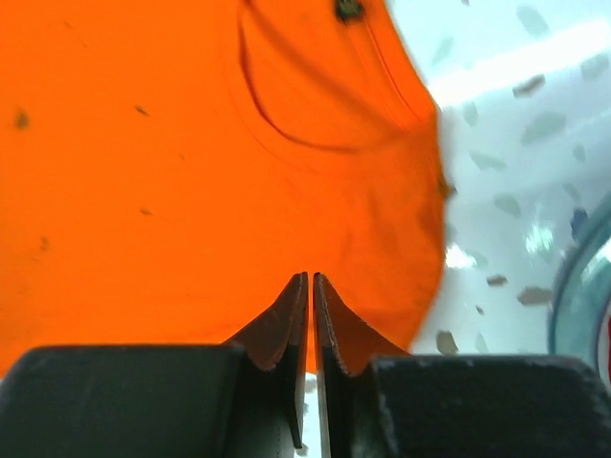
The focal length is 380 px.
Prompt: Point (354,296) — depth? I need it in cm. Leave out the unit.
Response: 25.1

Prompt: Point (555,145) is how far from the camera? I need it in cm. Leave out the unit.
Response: 18.6

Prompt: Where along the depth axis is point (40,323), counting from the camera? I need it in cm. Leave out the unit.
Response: 43.0

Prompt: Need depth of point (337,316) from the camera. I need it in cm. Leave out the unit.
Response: 9.6

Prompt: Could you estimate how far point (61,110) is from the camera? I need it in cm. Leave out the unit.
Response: 32.1

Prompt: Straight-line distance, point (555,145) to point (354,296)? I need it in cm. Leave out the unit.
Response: 14.2

